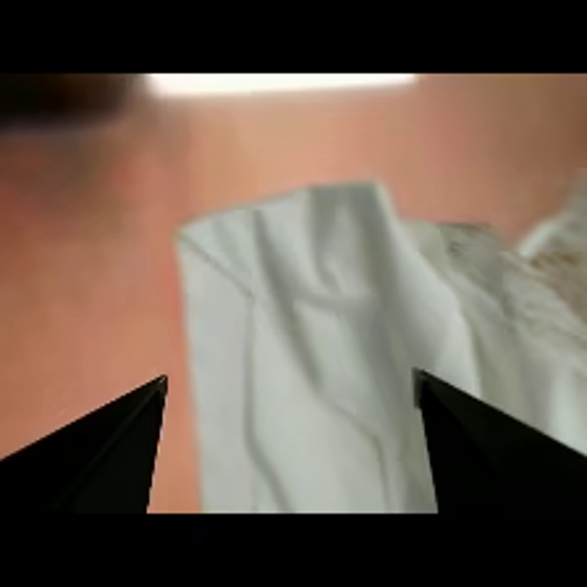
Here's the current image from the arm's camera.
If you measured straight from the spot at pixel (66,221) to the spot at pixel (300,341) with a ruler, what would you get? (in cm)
It comes to 16.4 cm.
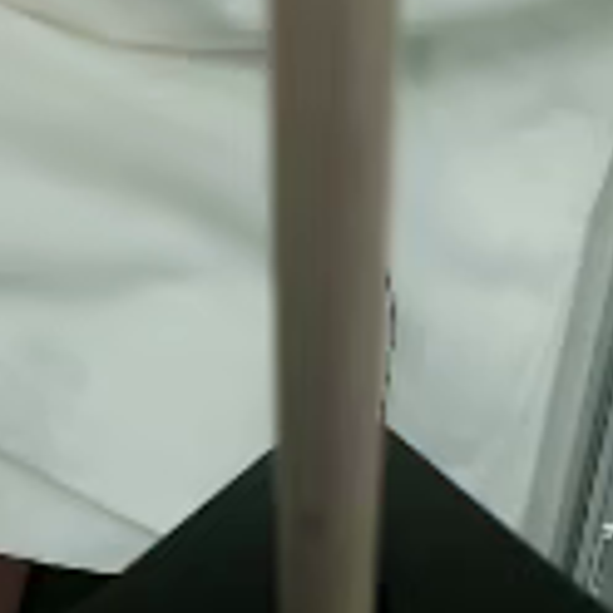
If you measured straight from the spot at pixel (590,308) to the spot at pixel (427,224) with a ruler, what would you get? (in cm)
It comes to 5.8 cm.
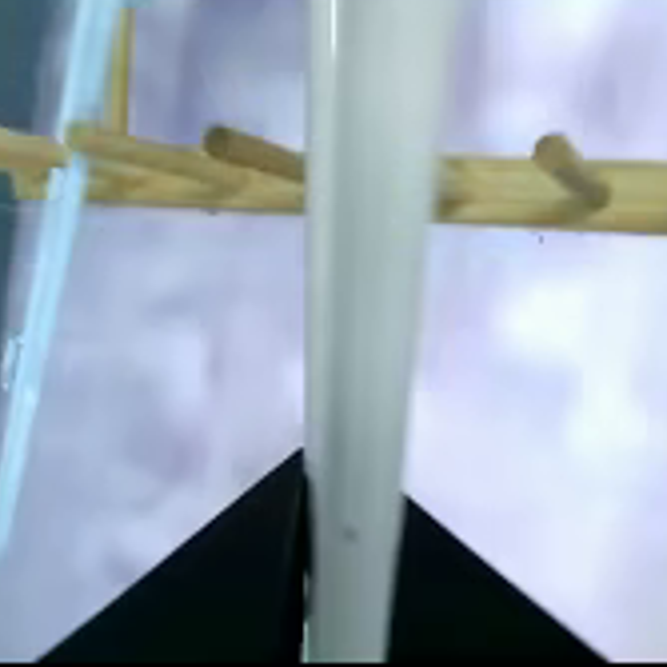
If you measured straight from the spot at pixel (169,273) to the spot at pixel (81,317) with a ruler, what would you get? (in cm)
It comes to 4.3 cm.
